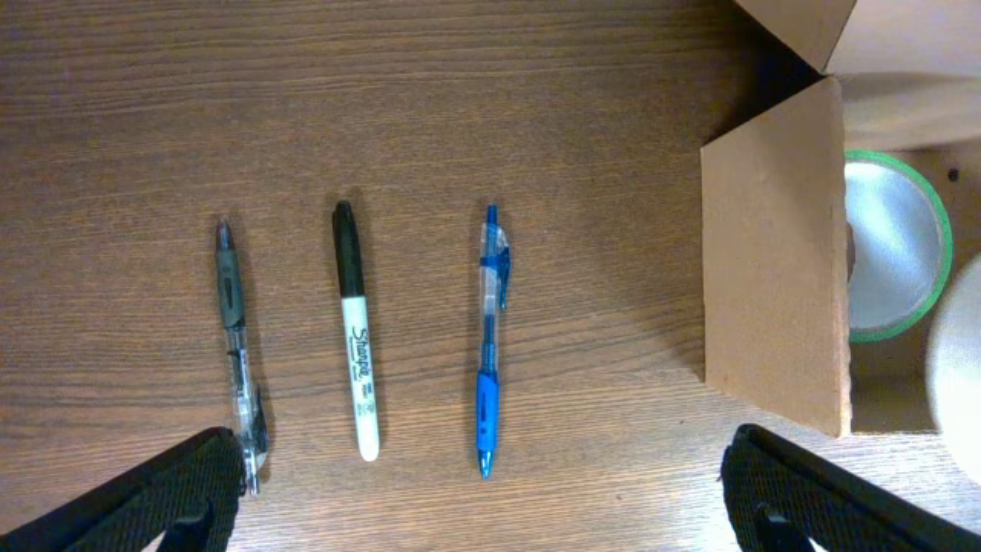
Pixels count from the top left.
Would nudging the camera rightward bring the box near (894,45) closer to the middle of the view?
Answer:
Yes
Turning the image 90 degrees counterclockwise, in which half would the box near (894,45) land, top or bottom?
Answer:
Top
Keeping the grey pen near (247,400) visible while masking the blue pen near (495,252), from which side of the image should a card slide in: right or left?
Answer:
Right
